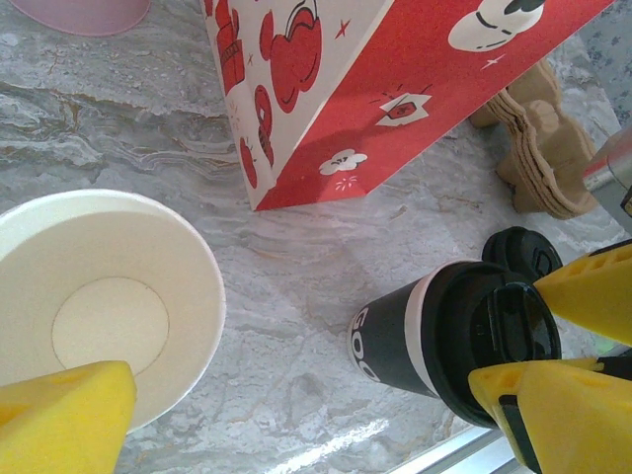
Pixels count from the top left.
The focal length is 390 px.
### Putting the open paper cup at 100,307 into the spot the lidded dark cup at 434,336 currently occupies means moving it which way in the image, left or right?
right

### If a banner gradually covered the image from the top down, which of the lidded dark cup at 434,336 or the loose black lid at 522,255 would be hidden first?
the loose black lid

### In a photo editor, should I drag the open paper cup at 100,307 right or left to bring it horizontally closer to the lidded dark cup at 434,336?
right

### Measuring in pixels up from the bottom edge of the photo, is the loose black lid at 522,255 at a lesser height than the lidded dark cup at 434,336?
no

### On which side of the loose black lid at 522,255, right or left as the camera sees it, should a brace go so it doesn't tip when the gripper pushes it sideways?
right

